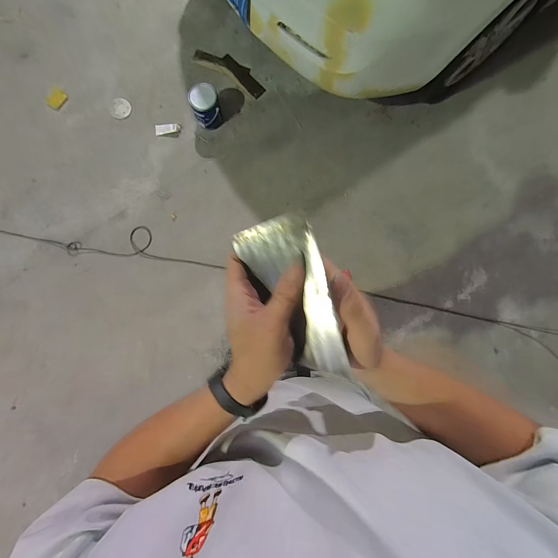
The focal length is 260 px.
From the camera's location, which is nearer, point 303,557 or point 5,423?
point 303,557

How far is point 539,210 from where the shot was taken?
53.59 inches

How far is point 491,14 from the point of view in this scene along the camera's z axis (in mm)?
874

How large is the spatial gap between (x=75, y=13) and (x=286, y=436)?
2383 millimetres

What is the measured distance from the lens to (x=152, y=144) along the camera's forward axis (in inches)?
57.84

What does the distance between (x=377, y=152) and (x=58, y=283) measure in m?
1.85

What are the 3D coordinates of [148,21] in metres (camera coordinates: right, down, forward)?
(-0.749, -1.472, 1.490)

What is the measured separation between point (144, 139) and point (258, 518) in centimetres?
176.0

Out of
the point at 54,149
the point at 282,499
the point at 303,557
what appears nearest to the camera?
the point at 303,557

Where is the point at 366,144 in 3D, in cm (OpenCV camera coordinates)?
(48.7, -75.0, 145.4)

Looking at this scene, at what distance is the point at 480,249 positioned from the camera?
144.8 centimetres

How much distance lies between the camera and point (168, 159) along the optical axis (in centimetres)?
147.0

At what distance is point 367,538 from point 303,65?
138.3cm

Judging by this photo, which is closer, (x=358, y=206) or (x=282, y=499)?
(x=282, y=499)

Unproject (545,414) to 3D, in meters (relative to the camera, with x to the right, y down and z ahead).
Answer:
(1.408, 0.714, 1.372)

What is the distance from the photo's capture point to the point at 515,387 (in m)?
1.40

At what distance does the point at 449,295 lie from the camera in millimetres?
1410

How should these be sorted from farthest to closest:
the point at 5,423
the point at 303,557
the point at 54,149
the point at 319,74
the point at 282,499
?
the point at 54,149 → the point at 5,423 → the point at 319,74 → the point at 282,499 → the point at 303,557

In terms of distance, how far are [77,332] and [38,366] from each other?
207mm

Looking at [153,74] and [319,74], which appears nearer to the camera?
[319,74]

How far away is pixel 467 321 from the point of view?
141.1 cm

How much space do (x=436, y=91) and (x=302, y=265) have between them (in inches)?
64.87

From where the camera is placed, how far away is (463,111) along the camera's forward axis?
145.0 cm
